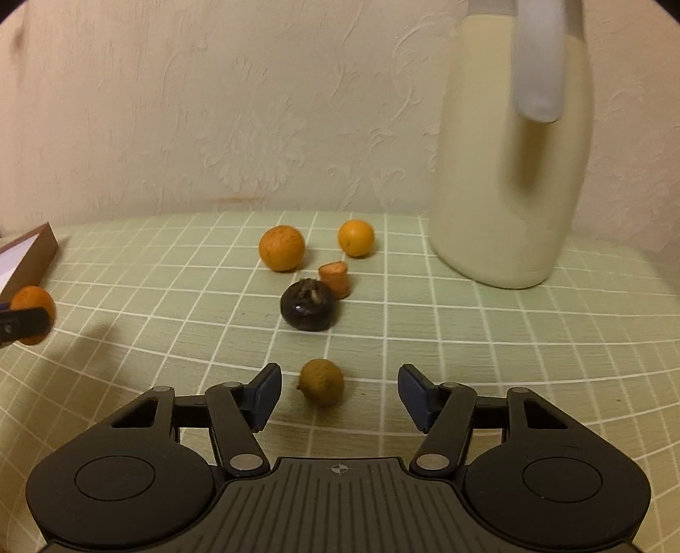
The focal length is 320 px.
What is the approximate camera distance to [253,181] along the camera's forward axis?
349 millimetres

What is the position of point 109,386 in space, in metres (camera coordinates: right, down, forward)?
(-0.165, 0.064, 0.175)

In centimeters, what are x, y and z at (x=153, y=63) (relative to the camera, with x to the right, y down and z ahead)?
(-22.0, -27.2, 24.7)

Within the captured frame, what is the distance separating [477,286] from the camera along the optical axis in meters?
0.245

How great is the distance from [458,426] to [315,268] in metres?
0.211

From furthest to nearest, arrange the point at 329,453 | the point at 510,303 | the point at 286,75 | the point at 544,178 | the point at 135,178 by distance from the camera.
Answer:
the point at 135,178
the point at 286,75
the point at 510,303
the point at 544,178
the point at 329,453

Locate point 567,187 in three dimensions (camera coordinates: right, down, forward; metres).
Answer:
(0.162, -0.077, 0.175)

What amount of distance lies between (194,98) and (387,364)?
1.125ft

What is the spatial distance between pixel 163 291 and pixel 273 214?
15.0 centimetres

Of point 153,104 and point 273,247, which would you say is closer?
point 273,247

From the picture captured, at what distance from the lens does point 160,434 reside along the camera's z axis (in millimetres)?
61

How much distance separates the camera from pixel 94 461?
4.5 centimetres

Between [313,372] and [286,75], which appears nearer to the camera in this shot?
[313,372]

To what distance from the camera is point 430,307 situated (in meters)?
0.229

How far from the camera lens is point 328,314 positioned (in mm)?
210

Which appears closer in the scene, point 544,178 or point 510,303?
point 544,178

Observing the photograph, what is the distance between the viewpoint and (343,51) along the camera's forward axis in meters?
0.244

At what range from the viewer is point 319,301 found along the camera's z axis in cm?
20.7

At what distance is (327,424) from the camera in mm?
163

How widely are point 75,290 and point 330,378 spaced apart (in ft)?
1.003

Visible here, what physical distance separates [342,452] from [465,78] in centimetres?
24.8

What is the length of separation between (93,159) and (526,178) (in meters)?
0.526

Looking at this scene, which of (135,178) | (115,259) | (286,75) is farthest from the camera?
(135,178)
